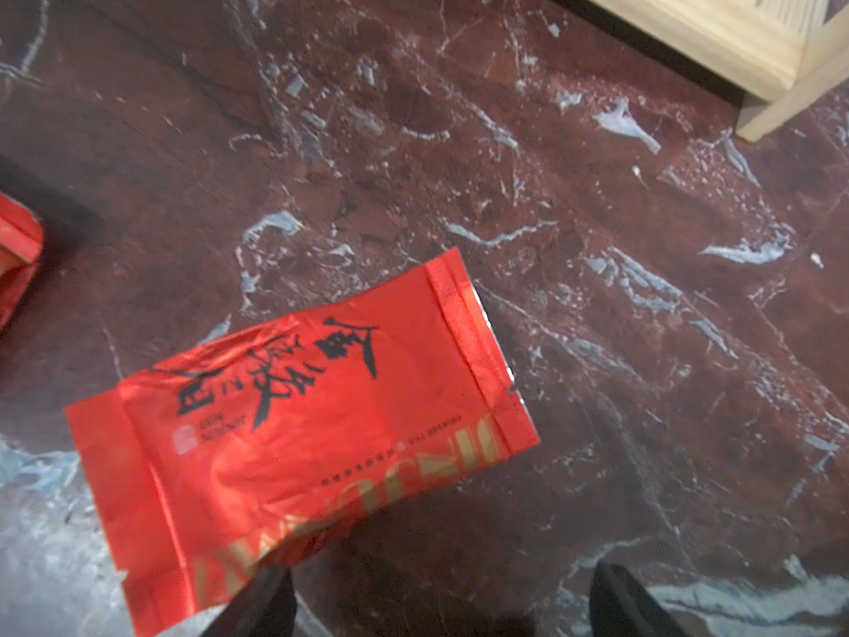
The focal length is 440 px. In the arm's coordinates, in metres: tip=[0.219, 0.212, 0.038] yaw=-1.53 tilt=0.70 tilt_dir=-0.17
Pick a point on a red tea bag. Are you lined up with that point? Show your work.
Red tea bag: at (336, 410)
Going straight down, the gripper lands at: (424, 554)
Gap right in the image ≈ -0.025 m
Gap up in the image ≈ 0.035 m
Image right, in the arm's axes = (cos(yaw), sin(yaw)) = (cos(-1.53), sin(-1.53)) = (0.041, -0.999)
Image up, in the arm's axes = (-sin(yaw), cos(yaw)) = (0.999, 0.041)
Move = gap right × image right + gap up × image up = -0.025 × (0.041, -0.999) + 0.035 × (0.999, 0.041) = (0.034, 0.026) m
New position = tip + move = (0.219, 0.212) + (0.034, 0.026) = (0.253, 0.238) m
Length of the move = √(0.034² + 0.026²) = 0.043 m
Lined up (within 0.02 m)? 0.043 ≥ 0.02, so no
